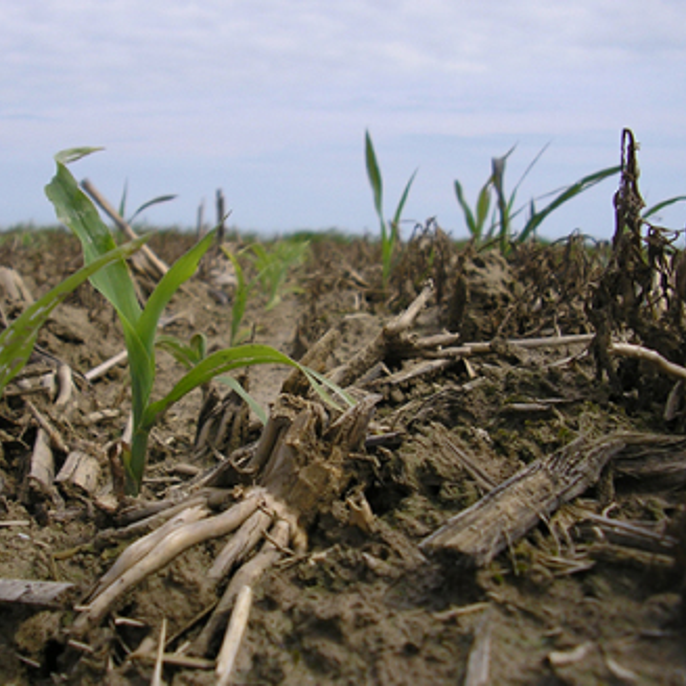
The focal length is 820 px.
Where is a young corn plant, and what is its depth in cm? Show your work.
Position in the image: (147, 321)
Edges: (59, 153), (185, 392)
Size in pixels = √((185 - 59)² + (392 - 153)²) = 270 px
Real size ≈ 12.6 cm
Distance from the camera = focal length × real size / size in pixels = 820 × 12.6 / 270 = 38.3 cm
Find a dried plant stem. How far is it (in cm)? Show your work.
Position in the image: (521, 502)
Edges: (431, 555), (624, 438)
Size in pixels = √((624 - 431)² + (555 - 438)²) = 226 px
Real size ≈ 8.8 cm
Distance from the camera = focal length × real size / size in pixels = 820 × 8.8 / 226 = 31.9 cm
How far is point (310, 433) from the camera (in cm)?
36.7
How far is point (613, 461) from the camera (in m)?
0.343
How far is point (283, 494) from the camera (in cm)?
36.0
